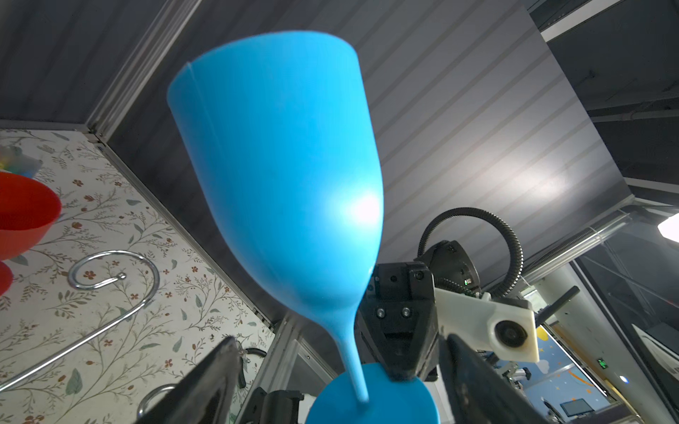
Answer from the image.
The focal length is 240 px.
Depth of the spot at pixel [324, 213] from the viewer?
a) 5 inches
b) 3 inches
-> b
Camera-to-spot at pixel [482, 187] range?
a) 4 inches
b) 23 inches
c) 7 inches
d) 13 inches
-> b
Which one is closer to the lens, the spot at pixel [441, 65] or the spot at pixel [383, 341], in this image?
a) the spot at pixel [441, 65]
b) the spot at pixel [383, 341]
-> b
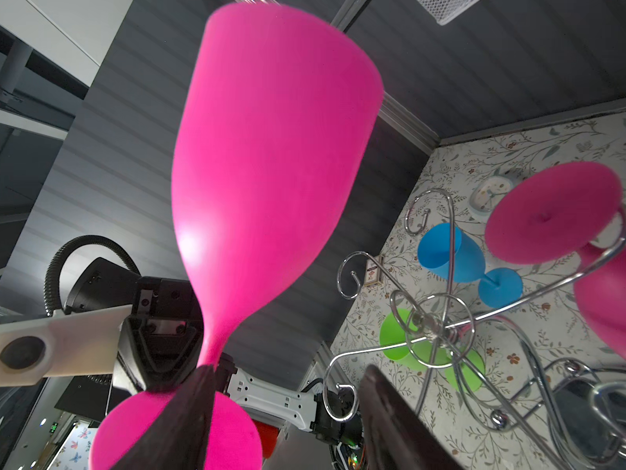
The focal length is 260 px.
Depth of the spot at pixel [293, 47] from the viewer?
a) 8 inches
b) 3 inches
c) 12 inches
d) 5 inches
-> b
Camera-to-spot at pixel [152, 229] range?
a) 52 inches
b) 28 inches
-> b
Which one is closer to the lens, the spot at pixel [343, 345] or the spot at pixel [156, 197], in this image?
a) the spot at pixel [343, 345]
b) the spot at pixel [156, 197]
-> b
